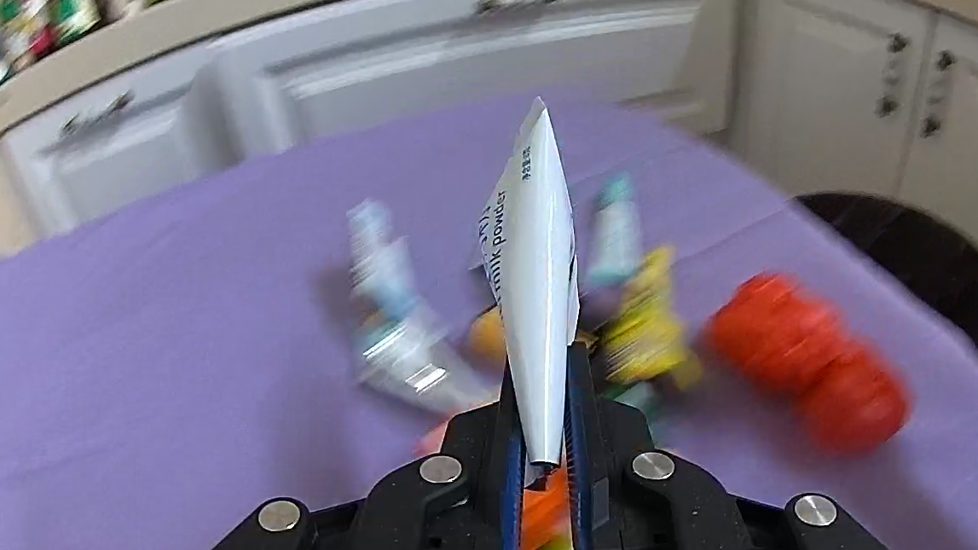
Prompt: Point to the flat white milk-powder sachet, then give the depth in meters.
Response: (538, 262), 0.114 m

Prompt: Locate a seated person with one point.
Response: There isn't a seated person in this view.

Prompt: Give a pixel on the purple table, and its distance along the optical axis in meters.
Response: (112, 347), 0.248 m

